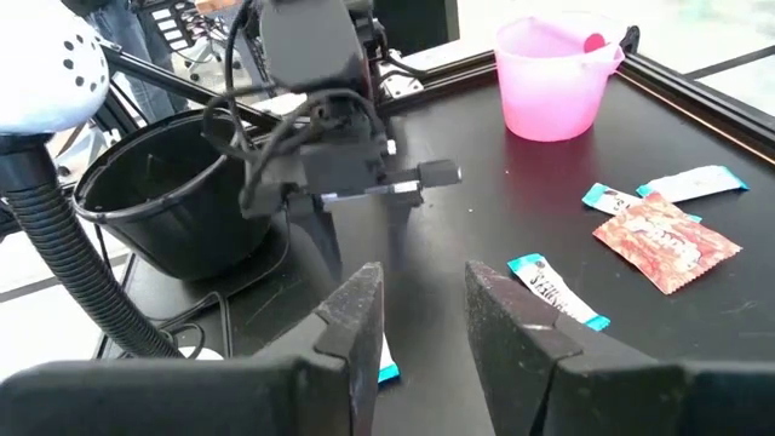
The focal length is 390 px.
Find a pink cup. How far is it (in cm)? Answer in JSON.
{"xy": [552, 76], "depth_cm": 42.7}
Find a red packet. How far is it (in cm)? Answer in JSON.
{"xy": [673, 248], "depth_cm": 34.2}
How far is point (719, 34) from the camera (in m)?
2.146
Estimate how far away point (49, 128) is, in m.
0.163
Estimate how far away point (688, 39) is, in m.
2.182
